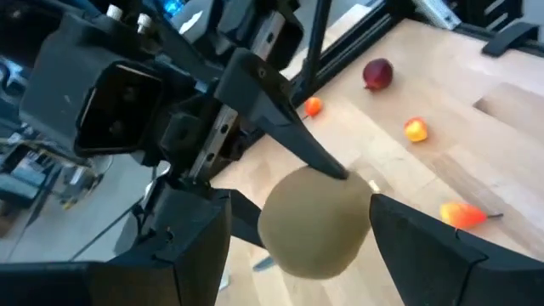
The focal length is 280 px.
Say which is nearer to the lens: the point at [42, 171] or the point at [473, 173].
The point at [473, 173] is closer.
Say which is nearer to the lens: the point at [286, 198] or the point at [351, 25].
The point at [286, 198] is closer.
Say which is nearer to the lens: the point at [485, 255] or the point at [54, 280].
The point at [54, 280] is closer.
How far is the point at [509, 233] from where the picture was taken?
That's 0.26 metres.
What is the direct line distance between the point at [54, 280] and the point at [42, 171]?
About 6.15 metres apart.
